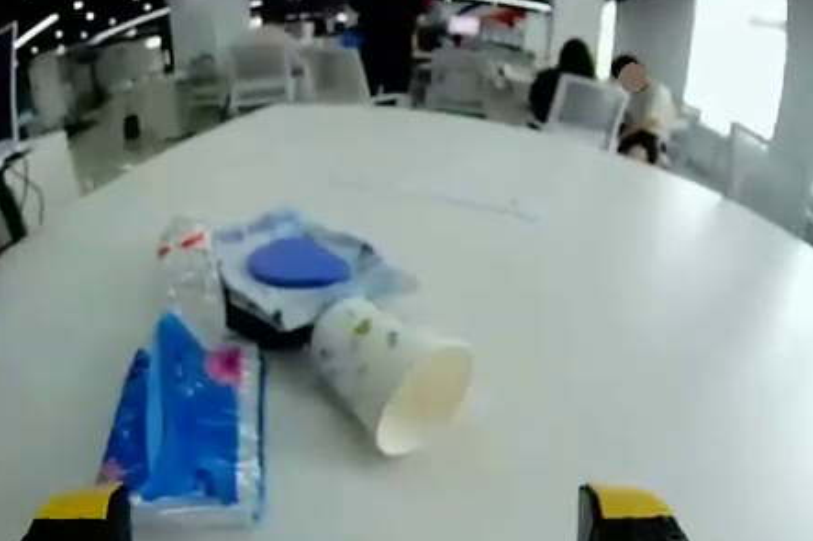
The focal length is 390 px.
the cup_width = 0.06 m
the blue disc distance from viewpoint = 0.32 m
the cup major axis length = 0.09 m
